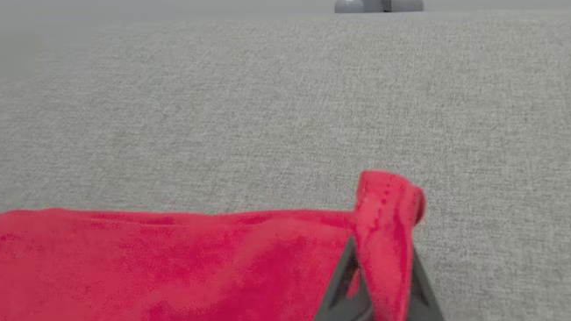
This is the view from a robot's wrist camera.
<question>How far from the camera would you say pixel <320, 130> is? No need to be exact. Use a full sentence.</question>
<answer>From the look of it, pixel <320, 130> is 19 centimeters from the camera.</answer>
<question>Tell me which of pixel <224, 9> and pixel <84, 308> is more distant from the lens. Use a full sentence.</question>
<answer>Ranking pixel <224, 9> and pixel <84, 308> by depth, the farther comes out as pixel <224, 9>.</answer>
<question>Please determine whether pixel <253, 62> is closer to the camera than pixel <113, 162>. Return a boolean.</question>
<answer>false</answer>
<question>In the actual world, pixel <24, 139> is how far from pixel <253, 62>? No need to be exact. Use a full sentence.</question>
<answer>Taking depth into account, pixel <24, 139> and pixel <253, 62> are 12 centimeters apart.</answer>
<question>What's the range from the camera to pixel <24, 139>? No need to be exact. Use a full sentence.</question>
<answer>Pixel <24, 139> is at a depth of 24 centimeters.</answer>
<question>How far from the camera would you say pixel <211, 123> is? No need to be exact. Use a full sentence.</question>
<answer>The camera is separated from pixel <211, 123> by 21 centimeters.</answer>
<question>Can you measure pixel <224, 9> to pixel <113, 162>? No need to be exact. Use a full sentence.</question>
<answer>The estimated distance from pixel <113, 162> to pixel <224, 9> is 45 centimeters.</answer>
